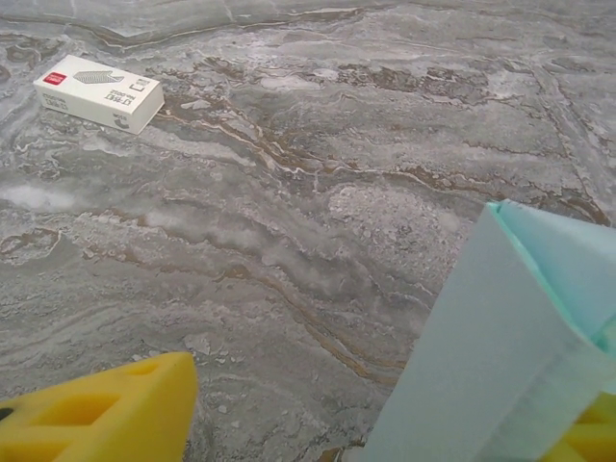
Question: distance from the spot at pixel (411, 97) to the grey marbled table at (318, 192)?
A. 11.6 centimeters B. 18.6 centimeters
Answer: A

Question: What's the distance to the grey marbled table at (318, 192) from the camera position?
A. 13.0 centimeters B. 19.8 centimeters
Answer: B

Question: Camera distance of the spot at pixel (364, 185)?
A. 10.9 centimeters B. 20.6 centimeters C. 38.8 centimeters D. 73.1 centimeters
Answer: B

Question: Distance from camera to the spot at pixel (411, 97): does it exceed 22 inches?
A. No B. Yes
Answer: A

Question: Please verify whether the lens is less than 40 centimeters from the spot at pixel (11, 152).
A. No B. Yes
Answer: B

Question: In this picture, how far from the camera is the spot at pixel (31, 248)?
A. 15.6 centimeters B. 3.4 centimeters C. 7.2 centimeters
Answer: A

